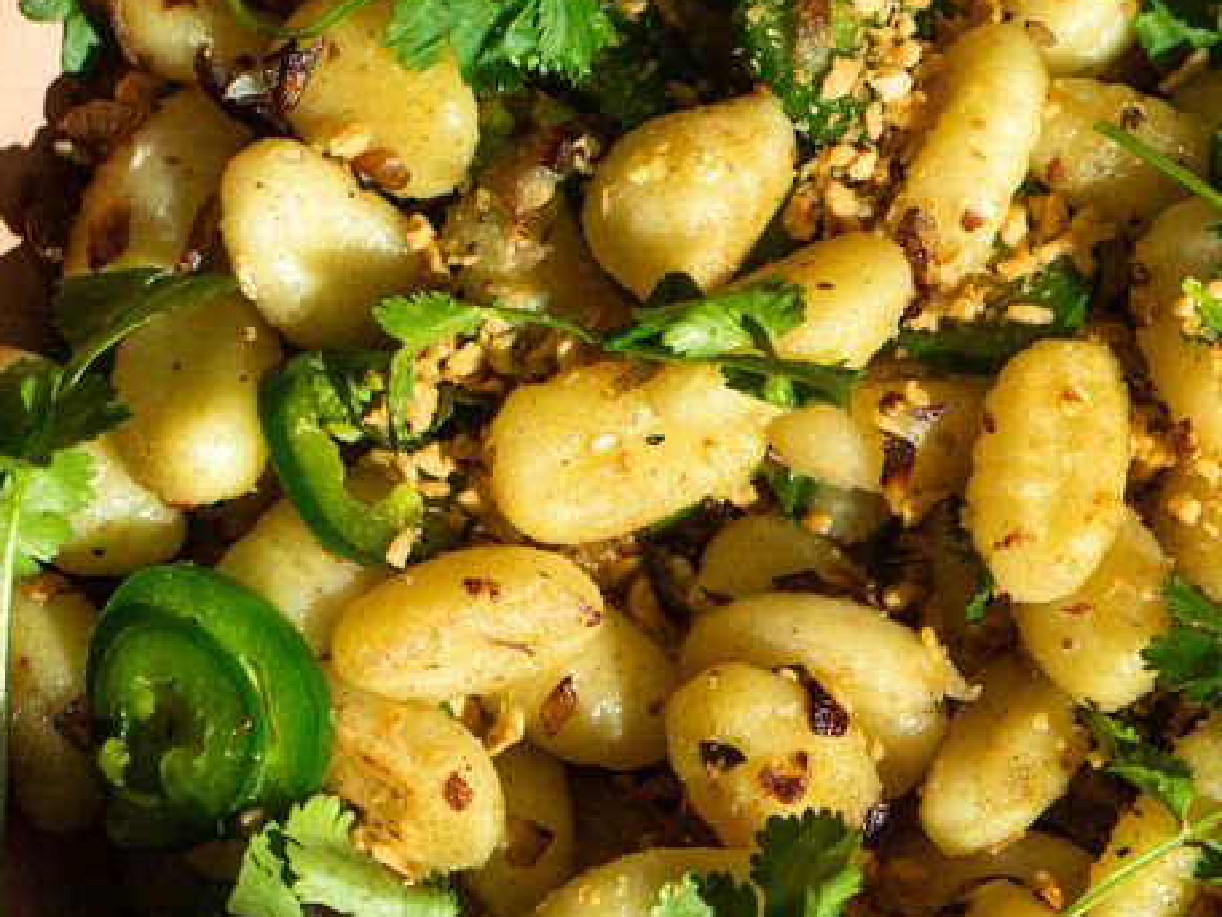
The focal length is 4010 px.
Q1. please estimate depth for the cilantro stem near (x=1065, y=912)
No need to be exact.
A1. 44 cm

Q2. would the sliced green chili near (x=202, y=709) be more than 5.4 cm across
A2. no

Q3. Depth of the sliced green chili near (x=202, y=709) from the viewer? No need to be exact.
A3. 45 cm

